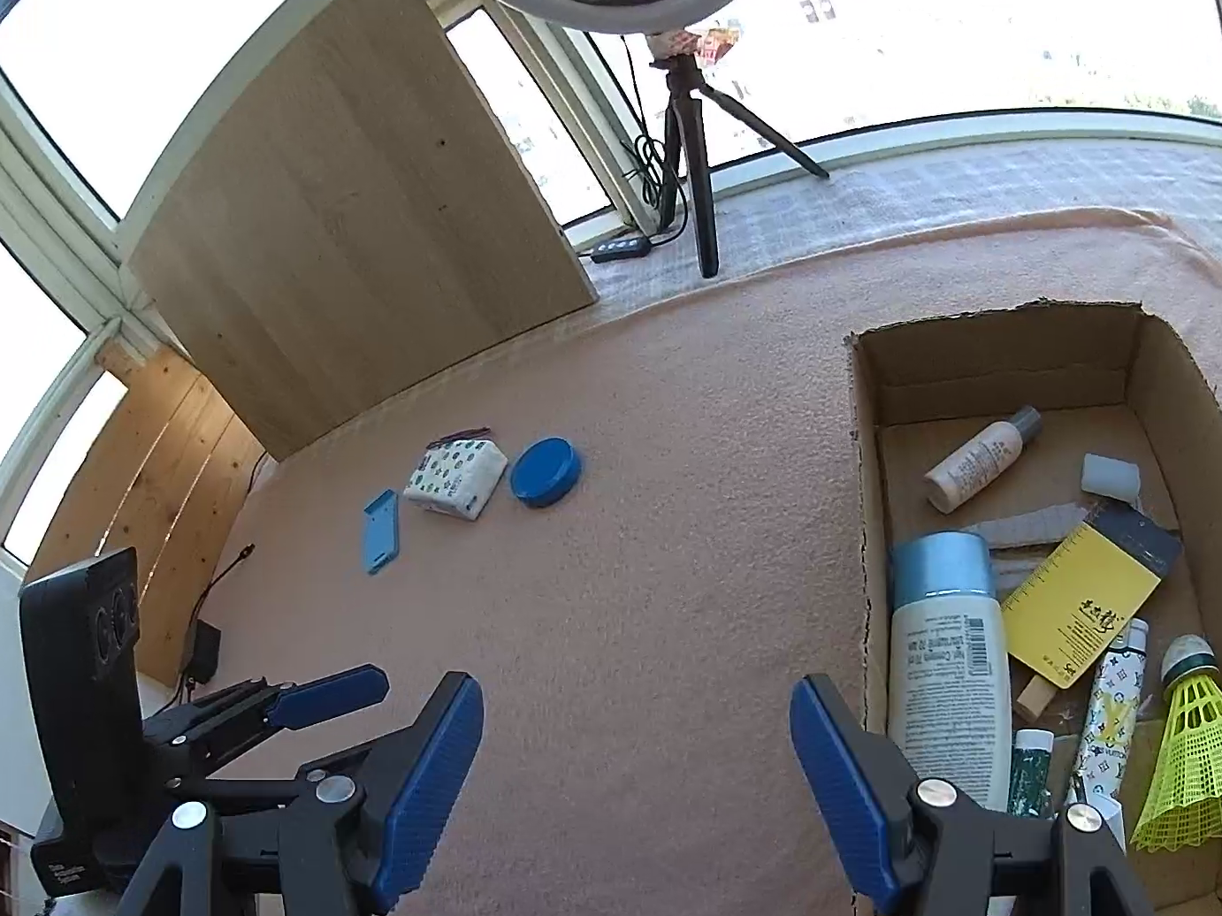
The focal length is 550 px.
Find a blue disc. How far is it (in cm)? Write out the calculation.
Location: (545, 473)
Edges: (518, 499), (571, 446)
Size in the image = √((571 − 518)² + (499 − 446)²) = 75 px
True size ≈ 4.9 cm
Distance from the camera = focal length × true size ÷ size in the image = 550 × 4.9 ÷ 75 = 35.9 cm
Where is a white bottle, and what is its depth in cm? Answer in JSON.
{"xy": [948, 684], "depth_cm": 16.2}
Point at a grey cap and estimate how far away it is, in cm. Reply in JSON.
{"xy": [1027, 421], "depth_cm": 20.3}
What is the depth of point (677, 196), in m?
0.491
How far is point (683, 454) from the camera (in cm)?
32.1
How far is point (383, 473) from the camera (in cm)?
48.8
